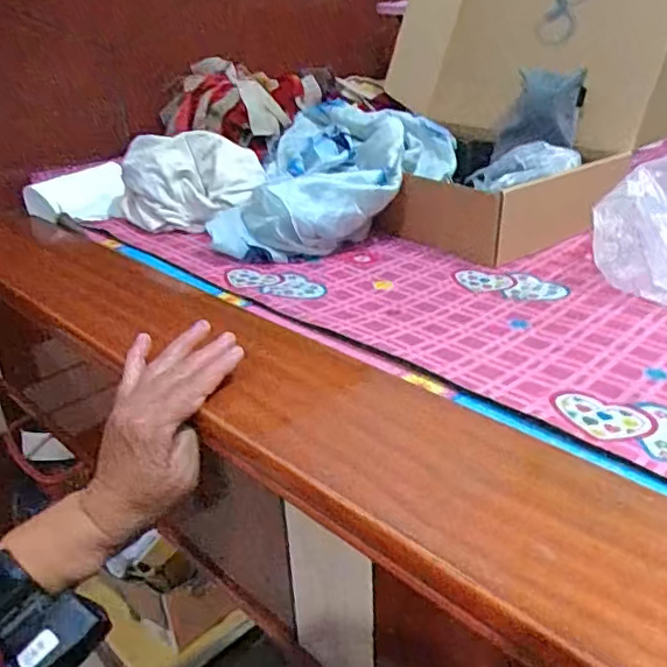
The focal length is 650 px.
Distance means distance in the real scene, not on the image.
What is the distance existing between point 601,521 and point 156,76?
859 millimetres

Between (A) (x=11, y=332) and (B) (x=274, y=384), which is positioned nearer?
(B) (x=274, y=384)

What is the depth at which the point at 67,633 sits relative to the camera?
389 millimetres

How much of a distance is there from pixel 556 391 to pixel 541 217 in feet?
1.27

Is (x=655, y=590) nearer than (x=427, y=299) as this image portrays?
Yes

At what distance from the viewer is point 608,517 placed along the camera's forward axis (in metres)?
0.34

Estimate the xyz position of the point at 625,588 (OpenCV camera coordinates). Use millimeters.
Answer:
(135, 117, 299)

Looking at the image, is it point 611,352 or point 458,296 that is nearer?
point 611,352

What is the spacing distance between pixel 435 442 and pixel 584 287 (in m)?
0.33

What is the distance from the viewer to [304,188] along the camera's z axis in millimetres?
692

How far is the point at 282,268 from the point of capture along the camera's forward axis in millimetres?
682

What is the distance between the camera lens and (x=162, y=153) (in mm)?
766

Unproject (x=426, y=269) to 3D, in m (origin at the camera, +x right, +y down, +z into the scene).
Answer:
(0.099, -0.068, 0.690)

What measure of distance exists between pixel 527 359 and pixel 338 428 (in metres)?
0.18

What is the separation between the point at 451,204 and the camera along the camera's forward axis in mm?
731

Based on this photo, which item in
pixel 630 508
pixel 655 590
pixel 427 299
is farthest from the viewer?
pixel 427 299

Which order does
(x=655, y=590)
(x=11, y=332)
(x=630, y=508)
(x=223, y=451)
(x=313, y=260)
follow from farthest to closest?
(x=11, y=332), (x=313, y=260), (x=223, y=451), (x=630, y=508), (x=655, y=590)

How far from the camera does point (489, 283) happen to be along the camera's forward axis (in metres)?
0.66

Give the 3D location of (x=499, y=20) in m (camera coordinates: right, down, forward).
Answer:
(0.266, -0.501, 1.038)

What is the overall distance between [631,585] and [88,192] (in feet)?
2.78

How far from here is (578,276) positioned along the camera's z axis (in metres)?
0.66

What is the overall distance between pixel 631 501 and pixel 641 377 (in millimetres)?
159

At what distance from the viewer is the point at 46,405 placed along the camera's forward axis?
97.1 centimetres
